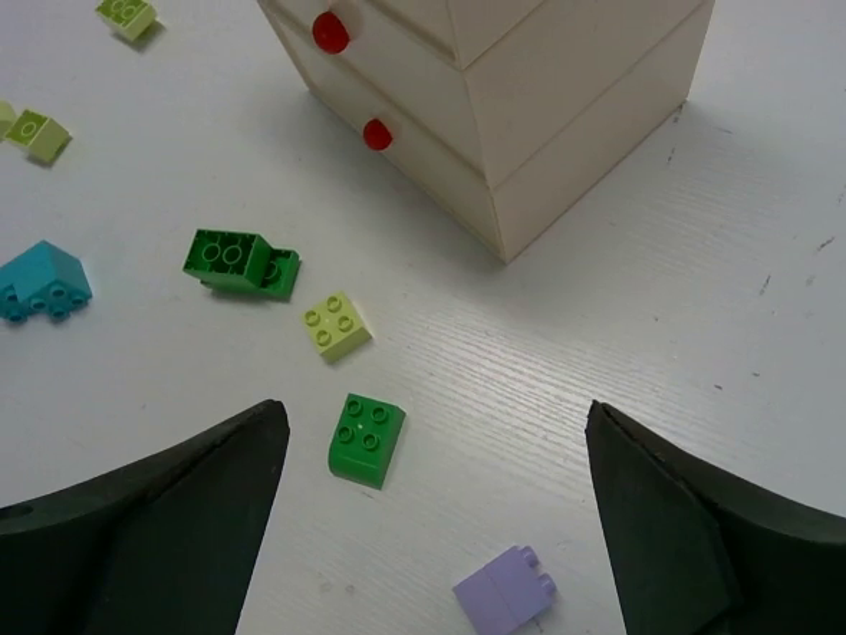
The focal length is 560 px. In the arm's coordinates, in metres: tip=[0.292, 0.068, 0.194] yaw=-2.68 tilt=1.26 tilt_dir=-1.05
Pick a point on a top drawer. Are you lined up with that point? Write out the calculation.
Top drawer: at (461, 28)
Spot straight below the gripper: (504, 496)
Offset right in the picture ≈ 0.007 m (measured in the arm's xy plane; from this camera angle, the point appears left of the landing spot)
Offset up in the picture ≈ 0.137 m
Picture right, in the arm's axes = (cos(yaw), sin(yaw)) = (cos(-2.68), sin(-2.68)) = (-0.895, -0.445)
Picture up, in the arm's axes = (-sin(yaw), cos(yaw)) = (0.445, -0.895)
Move = offset right × picture right + offset up × picture up = 0.007 × (-0.895, -0.445) + 0.137 × (0.445, -0.895) = (0.055, -0.126) m
Goal = tip + move = (0.292, 0.068) + (0.055, -0.126) = (0.347, -0.058) m
Distance to move = √(0.055² + (-0.126)²) = 0.137 m
Lined up (within 0.02 m)? 0.137 ≥ 0.02, so no
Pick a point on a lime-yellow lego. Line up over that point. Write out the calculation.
Lime-yellow lego: at (333, 322)
Spot straight below the gripper: (504, 496)
Offset right in the picture ≈ -0.101 m
Offset up in the picture ≈ 0.104 m
Picture right, in the arm's axes = (cos(yaw), sin(yaw)) = (cos(-2.68), sin(-2.68)) = (-0.895, -0.445)
Picture up, in the arm's axes = (-sin(yaw), cos(yaw)) = (0.445, -0.895)
Move = offset right × picture right + offset up × picture up = -0.101 × (-0.895, -0.445) + 0.104 × (0.445, -0.895) = (0.137, -0.048) m
Goal = tip + move = (0.292, 0.068) + (0.137, -0.048) = (0.429, 0.020) m
Distance to move = √(0.137² + (-0.048)²) = 0.145 m
Already lined up (within 0.02 m)? 0.145 ≥ 0.02, so no
